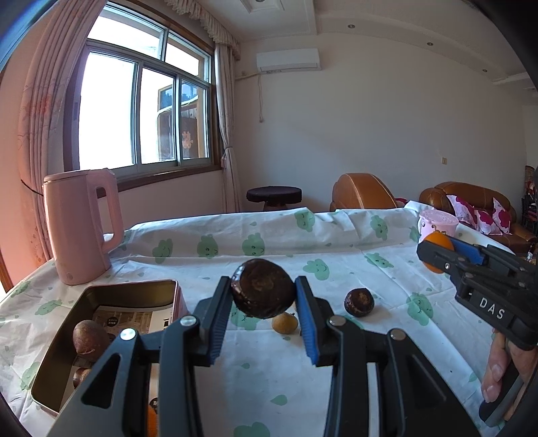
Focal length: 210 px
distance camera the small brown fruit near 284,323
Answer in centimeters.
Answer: Roughly 20 cm.
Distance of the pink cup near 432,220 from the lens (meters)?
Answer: Roughly 0.32 m.
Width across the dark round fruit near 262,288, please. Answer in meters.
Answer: Roughly 0.03 m.
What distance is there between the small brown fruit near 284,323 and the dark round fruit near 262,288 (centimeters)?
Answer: Roughly 12 cm.
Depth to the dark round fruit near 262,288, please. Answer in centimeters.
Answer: Roughly 10 cm.
